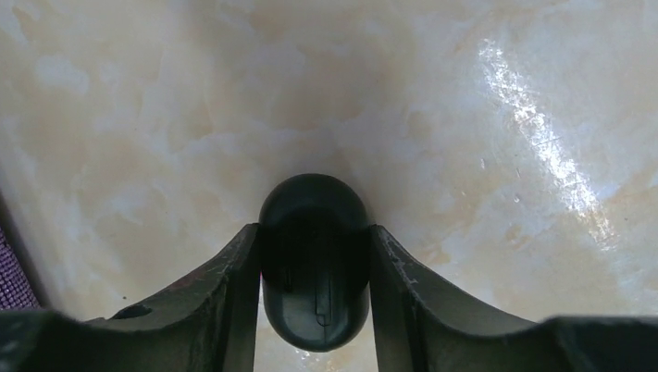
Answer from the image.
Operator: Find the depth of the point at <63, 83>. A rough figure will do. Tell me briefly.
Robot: Maybe 162 mm.
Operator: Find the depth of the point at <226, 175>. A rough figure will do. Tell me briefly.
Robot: Maybe 158 mm.
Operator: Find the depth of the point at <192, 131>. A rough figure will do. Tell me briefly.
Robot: Maybe 156 mm.
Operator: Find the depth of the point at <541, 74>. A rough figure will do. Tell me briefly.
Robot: Maybe 127 mm.
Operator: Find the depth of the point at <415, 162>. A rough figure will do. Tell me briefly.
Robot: Maybe 142 mm.
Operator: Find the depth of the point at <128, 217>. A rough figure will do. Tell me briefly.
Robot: Maybe 173 mm.
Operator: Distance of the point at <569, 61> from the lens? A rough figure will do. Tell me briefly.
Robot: Roughly 124 mm from the viewpoint.
